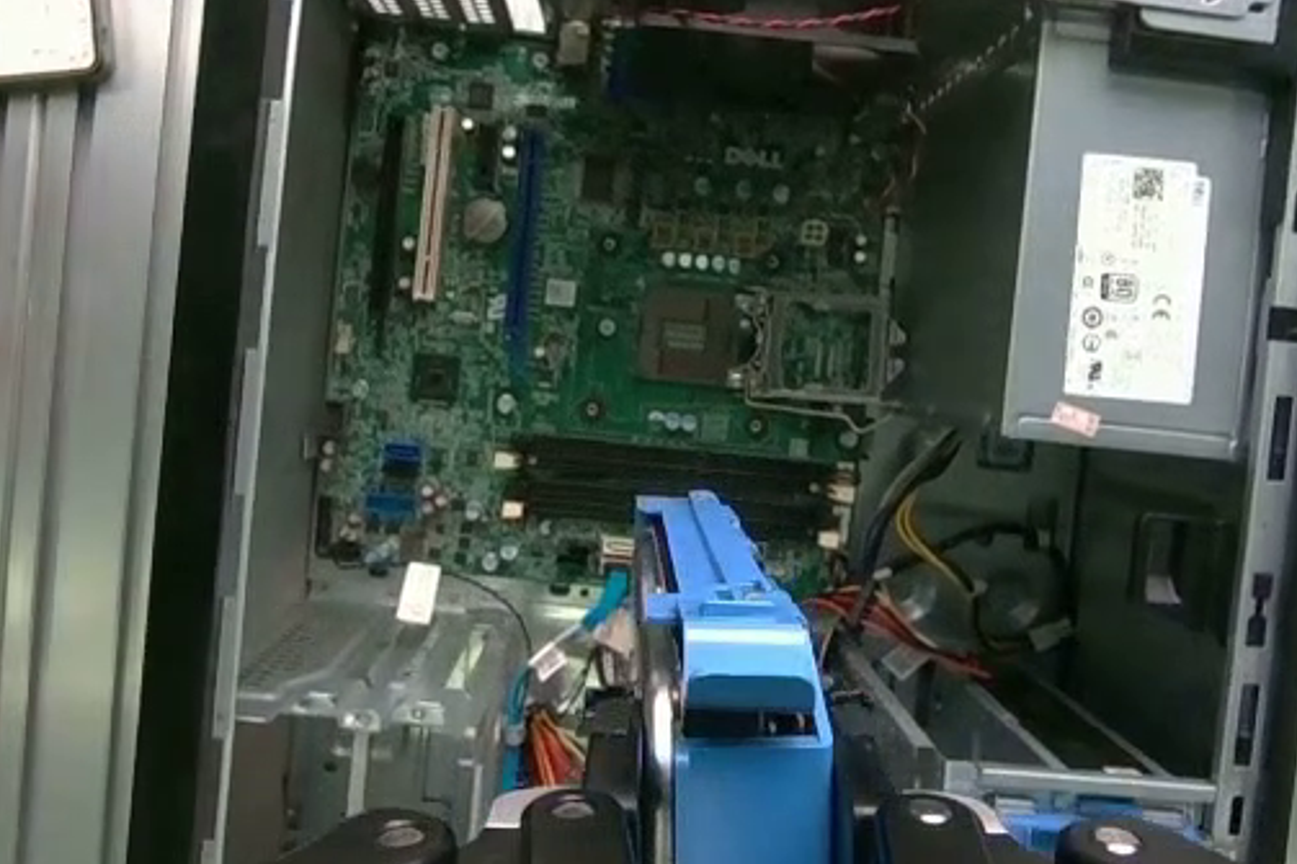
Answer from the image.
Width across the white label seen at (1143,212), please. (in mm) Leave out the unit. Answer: 43
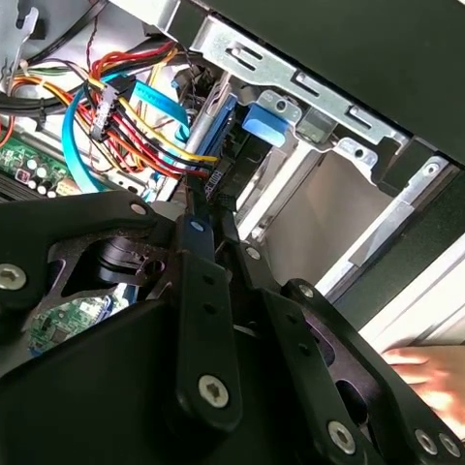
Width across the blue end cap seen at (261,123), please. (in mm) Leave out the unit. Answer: 10
